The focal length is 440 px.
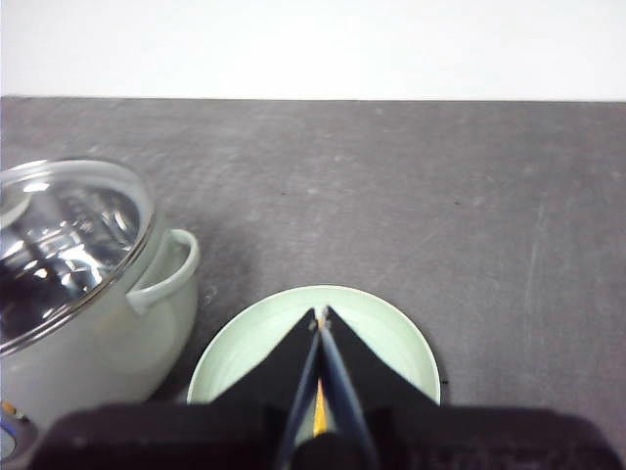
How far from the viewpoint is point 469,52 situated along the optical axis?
2.285 ft

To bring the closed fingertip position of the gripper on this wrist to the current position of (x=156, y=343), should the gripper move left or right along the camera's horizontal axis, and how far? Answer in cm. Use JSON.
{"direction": "left", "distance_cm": 13.0}

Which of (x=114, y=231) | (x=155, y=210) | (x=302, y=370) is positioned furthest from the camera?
(x=114, y=231)

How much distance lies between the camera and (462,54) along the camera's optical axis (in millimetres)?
702

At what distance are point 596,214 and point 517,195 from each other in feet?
0.276

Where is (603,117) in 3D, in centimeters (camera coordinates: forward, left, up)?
(64.9, -41.5, 17.1)

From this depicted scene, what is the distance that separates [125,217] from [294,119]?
1.305ft

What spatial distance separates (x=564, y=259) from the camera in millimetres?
450

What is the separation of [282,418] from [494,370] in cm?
34.5

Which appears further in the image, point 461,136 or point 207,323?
point 461,136

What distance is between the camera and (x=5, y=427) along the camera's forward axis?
0.286 meters

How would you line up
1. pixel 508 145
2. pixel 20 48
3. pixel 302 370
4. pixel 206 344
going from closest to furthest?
pixel 302 370
pixel 206 344
pixel 508 145
pixel 20 48

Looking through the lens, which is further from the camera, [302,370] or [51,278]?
[51,278]

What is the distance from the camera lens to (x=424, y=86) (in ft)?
2.463

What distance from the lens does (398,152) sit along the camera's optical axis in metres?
0.642

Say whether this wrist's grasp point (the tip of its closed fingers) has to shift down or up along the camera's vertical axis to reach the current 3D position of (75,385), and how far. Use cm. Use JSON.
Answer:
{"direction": "down", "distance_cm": 7.8}

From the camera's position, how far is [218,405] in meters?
0.057

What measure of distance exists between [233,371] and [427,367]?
16.7 cm

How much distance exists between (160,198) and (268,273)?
234 millimetres

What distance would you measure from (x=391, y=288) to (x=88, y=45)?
2.606 feet

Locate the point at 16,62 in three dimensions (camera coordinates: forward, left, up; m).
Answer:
(0.936, 0.648, 0.365)

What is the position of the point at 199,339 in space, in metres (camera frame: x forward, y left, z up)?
(0.429, 0.118, -0.103)

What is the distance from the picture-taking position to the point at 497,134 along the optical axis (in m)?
0.646

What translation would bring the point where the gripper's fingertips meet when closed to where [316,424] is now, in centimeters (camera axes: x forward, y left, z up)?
(17.1, 0.3, -10.6)

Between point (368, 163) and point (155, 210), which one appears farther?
point (368, 163)

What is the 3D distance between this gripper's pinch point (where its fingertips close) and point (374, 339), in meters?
0.278

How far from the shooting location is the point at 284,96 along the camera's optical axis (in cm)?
83.0
